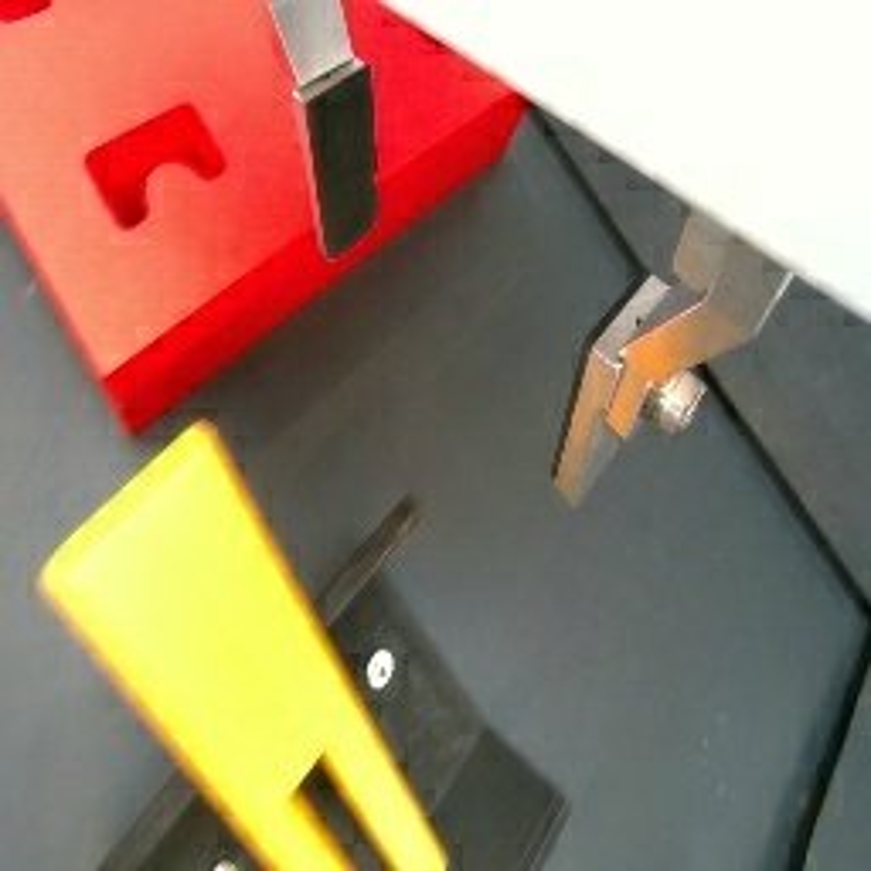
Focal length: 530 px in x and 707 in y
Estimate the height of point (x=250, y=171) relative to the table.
5 cm

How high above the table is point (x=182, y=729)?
8 cm

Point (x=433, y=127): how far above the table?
5 cm

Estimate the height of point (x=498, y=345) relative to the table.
0 cm

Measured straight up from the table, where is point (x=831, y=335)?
5 cm

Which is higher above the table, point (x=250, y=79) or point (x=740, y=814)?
point (x=250, y=79)

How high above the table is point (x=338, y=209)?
9 cm

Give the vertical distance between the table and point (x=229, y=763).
7 cm

